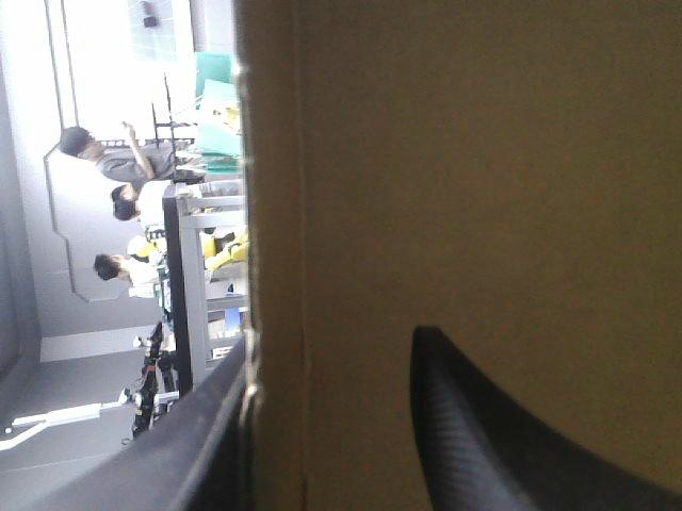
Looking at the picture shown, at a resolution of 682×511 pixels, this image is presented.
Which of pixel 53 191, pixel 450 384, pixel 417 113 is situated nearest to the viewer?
pixel 450 384

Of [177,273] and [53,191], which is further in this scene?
[53,191]

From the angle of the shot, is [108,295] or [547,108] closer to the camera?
[547,108]

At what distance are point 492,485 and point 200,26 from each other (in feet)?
19.02

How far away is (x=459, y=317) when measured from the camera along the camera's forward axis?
14.9cm

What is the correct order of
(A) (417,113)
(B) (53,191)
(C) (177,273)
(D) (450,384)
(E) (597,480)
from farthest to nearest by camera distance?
(B) (53,191) > (C) (177,273) > (A) (417,113) > (D) (450,384) > (E) (597,480)

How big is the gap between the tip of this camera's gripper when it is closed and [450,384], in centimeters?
3.5

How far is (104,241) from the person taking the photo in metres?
5.39

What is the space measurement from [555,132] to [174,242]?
2137 mm

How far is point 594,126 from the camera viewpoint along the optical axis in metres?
0.15

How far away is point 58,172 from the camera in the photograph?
5135 millimetres

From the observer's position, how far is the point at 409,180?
14.2 centimetres

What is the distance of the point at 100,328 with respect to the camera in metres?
5.58

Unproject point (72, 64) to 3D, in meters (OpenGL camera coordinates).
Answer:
(-2.474, 1.551, -4.994)

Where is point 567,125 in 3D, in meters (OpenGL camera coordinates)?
(0.064, 0.029, -0.148)

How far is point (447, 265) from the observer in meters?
0.15

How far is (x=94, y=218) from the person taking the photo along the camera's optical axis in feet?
17.48

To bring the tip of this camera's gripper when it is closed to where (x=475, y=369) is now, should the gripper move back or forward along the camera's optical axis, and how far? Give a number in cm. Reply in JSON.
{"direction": "back", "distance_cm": 2.5}

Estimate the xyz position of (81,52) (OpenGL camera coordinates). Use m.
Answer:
(-2.395, 1.662, -4.995)

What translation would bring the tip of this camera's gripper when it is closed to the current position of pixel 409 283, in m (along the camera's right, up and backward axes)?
(0.018, 0.017, -0.025)

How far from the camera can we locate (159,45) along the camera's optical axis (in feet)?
16.91

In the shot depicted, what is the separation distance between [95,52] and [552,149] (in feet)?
18.52

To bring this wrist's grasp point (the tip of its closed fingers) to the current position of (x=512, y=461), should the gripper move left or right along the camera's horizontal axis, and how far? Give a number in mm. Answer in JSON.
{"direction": "right", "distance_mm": 21}

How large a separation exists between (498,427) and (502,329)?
0.256 ft

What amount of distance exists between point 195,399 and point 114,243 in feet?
19.04

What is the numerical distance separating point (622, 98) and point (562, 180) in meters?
0.03
